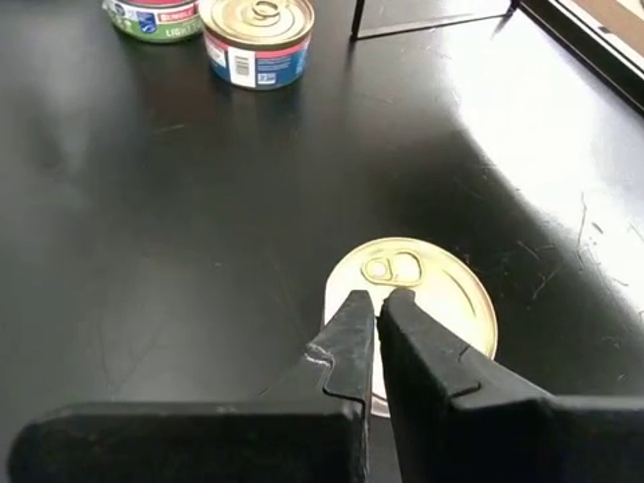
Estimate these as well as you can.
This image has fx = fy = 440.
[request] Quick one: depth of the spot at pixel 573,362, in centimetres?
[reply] The depth is 24.9 centimetres.
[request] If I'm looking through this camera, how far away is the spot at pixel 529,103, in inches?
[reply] Roughly 14.9 inches.
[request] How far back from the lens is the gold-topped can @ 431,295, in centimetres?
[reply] Somewhere near 21.4 centimetres.
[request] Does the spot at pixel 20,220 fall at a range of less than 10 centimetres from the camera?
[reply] No.
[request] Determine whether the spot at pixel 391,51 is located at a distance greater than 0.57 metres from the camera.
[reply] No.
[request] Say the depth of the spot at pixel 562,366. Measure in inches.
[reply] Approximately 9.7 inches.
